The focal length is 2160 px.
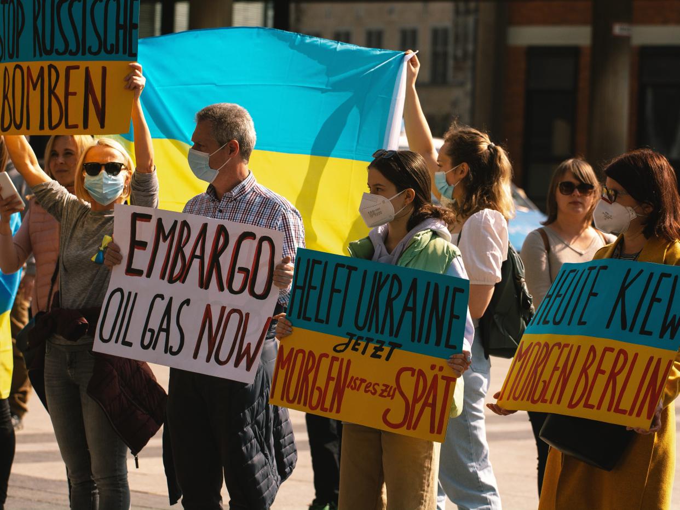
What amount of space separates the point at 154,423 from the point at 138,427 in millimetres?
178

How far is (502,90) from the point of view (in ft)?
174

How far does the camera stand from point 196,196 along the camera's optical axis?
8.69m

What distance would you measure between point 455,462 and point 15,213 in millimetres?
2344

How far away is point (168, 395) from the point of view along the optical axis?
329 inches

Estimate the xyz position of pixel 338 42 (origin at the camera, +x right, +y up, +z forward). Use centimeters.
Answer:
(-1, 108, 1099)

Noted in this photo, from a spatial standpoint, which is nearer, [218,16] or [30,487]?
[30,487]

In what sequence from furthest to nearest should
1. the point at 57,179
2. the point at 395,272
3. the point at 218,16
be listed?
the point at 218,16, the point at 57,179, the point at 395,272

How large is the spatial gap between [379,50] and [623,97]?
33.6m

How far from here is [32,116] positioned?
29.9 ft

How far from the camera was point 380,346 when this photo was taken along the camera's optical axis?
7602 millimetres

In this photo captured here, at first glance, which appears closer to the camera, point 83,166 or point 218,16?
point 83,166

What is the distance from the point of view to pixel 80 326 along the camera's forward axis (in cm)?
843

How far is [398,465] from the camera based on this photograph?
25.3ft

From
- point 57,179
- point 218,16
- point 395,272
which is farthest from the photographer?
point 218,16

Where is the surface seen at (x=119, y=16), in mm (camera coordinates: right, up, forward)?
(-901, 975, 8789)

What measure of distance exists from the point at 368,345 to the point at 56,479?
4.95 metres

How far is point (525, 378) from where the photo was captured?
7.20 meters

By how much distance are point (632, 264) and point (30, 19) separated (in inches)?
136

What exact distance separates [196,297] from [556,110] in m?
44.5

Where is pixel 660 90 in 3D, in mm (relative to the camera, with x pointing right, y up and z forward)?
(7423, 3822, 49906)

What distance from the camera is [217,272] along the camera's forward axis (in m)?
8.23

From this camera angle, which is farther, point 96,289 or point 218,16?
point 218,16
